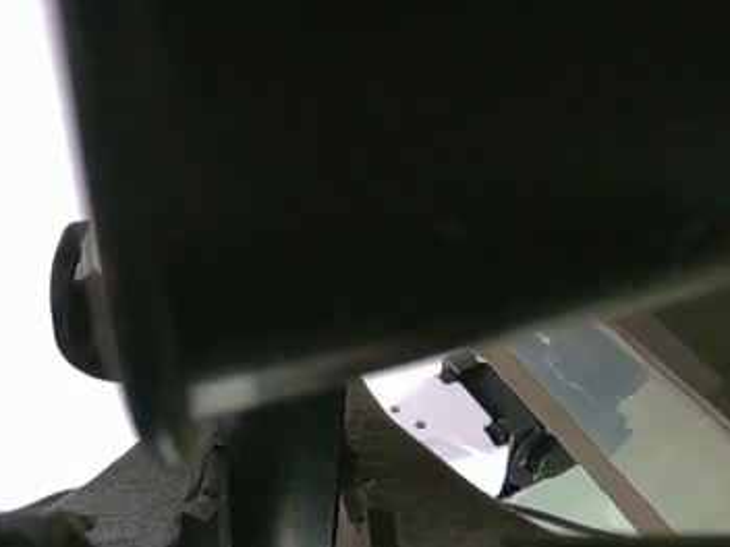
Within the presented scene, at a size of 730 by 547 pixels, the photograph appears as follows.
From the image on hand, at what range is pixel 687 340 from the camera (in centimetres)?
17.1

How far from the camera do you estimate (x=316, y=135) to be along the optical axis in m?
0.053

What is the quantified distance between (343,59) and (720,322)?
140 mm

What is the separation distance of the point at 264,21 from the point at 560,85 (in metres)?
0.020

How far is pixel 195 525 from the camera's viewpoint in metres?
0.071

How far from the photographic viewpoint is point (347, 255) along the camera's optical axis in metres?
0.058

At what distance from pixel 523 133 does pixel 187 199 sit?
0.075 feet

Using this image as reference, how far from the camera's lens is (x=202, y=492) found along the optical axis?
0.269ft

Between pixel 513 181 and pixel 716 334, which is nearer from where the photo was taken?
pixel 513 181

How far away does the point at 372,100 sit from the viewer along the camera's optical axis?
5.3 centimetres

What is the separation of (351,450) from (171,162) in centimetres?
5.3

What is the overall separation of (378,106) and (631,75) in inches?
0.65

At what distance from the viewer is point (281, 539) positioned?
0.093 meters

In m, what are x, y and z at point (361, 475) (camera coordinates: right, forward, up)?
(0.000, 0.089, -0.022)

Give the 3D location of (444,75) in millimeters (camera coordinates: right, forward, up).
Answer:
(5, 52, 13)

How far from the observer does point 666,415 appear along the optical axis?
17.2 cm

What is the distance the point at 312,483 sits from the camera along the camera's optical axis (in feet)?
0.302

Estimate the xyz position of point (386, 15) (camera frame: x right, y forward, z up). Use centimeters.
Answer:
(0.1, 5.0, 1.6)

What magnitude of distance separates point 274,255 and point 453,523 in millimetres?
34

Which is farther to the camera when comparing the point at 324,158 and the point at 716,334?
the point at 716,334
